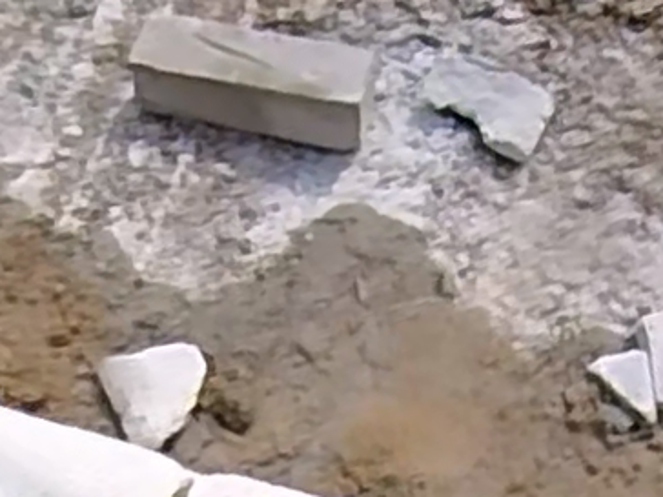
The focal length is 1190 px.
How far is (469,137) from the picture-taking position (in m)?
0.968

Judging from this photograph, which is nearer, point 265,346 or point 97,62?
point 265,346

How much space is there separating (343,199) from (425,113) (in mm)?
106

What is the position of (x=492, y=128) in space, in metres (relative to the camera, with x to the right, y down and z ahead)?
(0.132, -0.098, 0.964)

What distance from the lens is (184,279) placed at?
0.912 meters

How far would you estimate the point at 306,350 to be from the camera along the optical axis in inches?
34.99

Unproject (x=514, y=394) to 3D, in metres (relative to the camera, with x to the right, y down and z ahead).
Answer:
(0.132, 0.105, 0.851)

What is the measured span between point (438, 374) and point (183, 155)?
0.276 metres

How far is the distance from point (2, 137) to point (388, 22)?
332mm

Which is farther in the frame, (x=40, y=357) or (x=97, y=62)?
(x=97, y=62)

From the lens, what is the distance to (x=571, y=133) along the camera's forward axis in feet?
3.163

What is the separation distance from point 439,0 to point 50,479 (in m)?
0.596

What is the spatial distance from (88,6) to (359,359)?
16.27 inches

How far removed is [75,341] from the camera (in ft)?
2.902

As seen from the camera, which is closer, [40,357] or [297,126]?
[40,357]

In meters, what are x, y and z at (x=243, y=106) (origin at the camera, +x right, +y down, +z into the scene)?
(-0.070, -0.114, 0.959)

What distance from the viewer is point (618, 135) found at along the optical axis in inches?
37.82

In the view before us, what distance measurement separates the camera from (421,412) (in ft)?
2.763

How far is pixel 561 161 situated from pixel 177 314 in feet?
1.071

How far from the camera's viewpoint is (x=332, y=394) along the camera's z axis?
2.867 ft

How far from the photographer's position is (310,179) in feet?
3.147
